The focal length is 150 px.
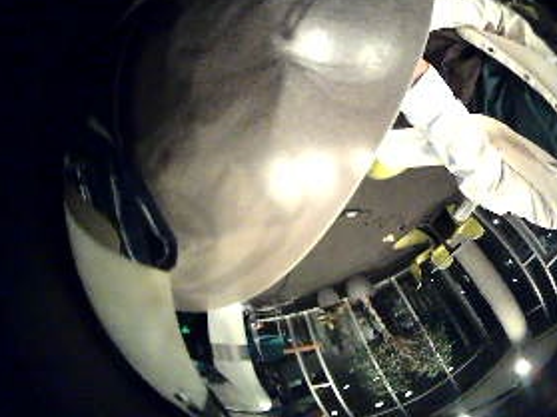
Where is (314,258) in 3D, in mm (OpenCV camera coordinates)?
(385, 586, 1697)

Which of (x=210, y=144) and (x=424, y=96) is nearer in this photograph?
(x=210, y=144)

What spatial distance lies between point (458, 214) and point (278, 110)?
366.4cm

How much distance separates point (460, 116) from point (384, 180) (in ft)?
3.589

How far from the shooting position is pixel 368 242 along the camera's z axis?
1640 mm

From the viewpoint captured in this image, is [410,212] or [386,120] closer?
[386,120]

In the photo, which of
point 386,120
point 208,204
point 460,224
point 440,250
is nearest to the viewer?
point 386,120

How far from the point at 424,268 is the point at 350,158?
5.235 meters

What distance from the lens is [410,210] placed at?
132.5cm

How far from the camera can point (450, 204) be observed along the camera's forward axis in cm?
140.0

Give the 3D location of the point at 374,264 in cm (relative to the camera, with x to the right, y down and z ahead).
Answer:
(157.7, 105.9, 221.8)

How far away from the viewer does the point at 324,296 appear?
8.237 ft

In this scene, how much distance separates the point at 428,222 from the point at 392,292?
2.695m

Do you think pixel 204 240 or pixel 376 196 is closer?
pixel 204 240

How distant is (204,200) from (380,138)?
0.105 meters

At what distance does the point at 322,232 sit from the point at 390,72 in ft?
0.373

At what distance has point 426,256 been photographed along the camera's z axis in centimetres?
155.8

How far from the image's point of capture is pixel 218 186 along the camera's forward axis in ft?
0.265

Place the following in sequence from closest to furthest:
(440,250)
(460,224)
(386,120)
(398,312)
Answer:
(386,120), (460,224), (440,250), (398,312)

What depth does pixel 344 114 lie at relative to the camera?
2.19 inches

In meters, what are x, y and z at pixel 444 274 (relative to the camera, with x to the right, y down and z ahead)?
(3.665, 1.885, 2.009)

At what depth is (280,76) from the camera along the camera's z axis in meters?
0.046

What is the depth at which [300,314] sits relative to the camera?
3245 millimetres
